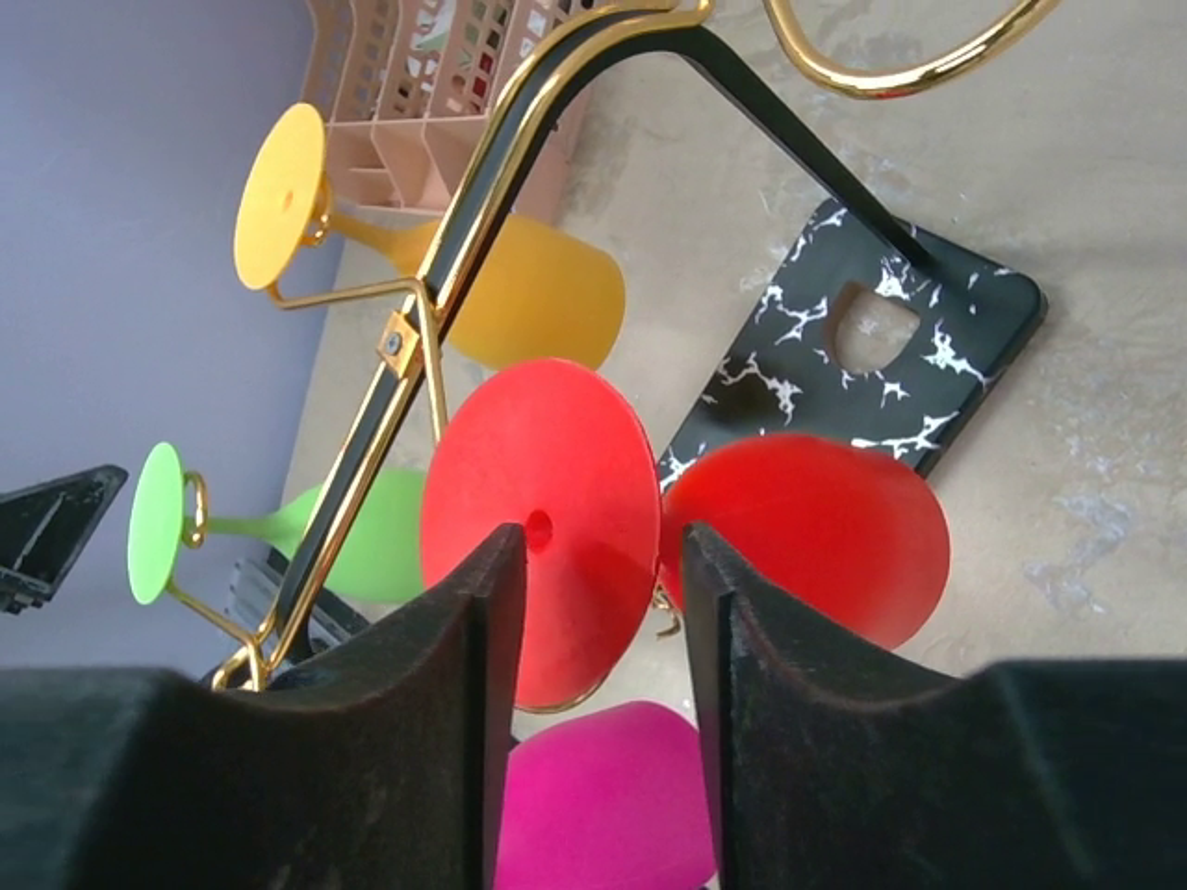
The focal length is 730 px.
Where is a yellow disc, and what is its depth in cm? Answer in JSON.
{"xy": [279, 203], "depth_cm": 29.3}
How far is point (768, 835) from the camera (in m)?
0.075
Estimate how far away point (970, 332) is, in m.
0.365
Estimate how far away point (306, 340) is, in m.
0.855
